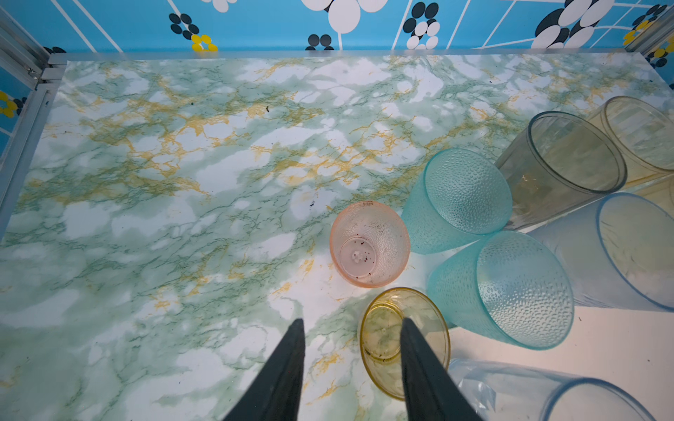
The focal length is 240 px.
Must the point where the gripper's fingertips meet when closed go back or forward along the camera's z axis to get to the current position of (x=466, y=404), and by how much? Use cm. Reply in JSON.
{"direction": "back", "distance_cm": 3.5}

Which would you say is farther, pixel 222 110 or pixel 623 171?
pixel 222 110

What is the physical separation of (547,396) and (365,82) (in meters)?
0.40

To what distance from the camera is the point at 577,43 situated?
21.54 inches

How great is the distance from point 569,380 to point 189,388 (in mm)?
295

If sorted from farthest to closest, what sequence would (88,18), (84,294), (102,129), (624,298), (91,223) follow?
1. (88,18)
2. (102,129)
3. (91,223)
4. (84,294)
5. (624,298)

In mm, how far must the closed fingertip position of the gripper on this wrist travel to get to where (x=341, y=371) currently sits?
186

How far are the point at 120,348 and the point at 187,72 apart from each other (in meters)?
0.34

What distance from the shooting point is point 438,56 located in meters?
0.45

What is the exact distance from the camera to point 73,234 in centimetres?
25.4

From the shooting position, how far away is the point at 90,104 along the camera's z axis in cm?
31.4

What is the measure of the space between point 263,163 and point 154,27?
0.28 meters

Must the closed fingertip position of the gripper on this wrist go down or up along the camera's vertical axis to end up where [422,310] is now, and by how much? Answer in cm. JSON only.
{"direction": "down", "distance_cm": 4.9}

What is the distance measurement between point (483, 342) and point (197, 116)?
450mm

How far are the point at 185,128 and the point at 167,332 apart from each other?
0.768 feet

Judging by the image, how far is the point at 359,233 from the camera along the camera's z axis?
28.6 cm

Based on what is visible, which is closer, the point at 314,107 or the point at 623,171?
the point at 623,171

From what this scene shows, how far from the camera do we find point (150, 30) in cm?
36.3

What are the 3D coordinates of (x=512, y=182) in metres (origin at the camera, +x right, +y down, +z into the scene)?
(0.150, -0.011, 0.221)

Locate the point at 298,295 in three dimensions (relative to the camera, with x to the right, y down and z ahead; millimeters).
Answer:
(-59, 104, 260)

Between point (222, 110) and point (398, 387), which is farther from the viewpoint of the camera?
point (222, 110)

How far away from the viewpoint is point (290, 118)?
349 mm

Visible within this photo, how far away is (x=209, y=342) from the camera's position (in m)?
0.23

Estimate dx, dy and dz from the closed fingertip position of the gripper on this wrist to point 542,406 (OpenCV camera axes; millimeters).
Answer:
(104, 57, 34)

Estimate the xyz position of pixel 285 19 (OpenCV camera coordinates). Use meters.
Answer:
(-0.109, -0.271, 0.387)

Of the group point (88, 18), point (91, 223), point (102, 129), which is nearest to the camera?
point (91, 223)

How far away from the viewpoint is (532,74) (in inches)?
18.22
